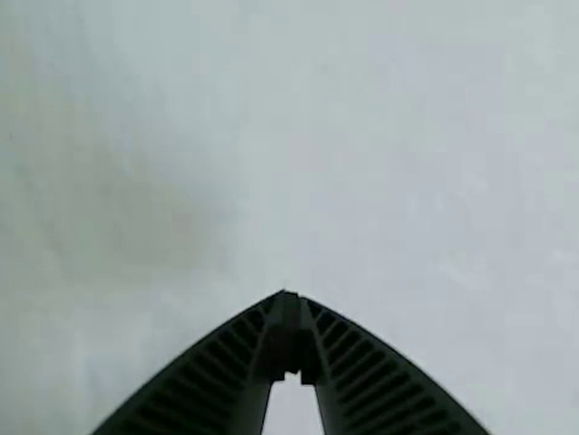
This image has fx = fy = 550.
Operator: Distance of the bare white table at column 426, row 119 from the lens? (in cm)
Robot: 16 cm
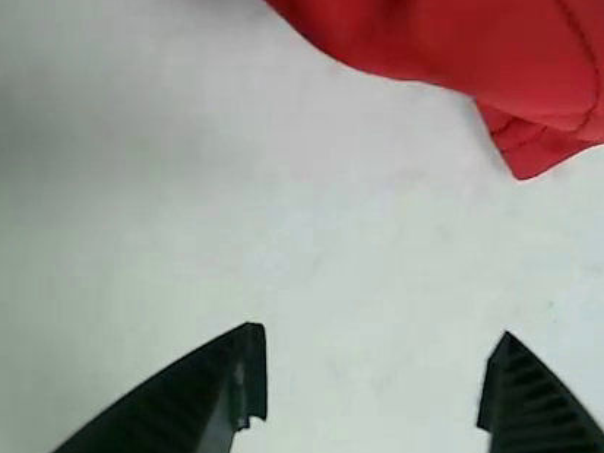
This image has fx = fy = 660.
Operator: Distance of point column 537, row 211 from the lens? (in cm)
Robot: 19 cm
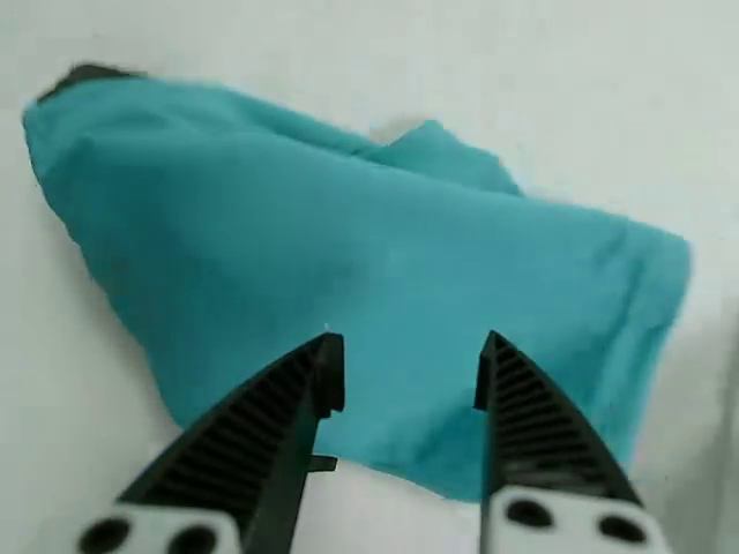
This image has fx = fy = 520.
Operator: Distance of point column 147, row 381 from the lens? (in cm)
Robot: 28 cm
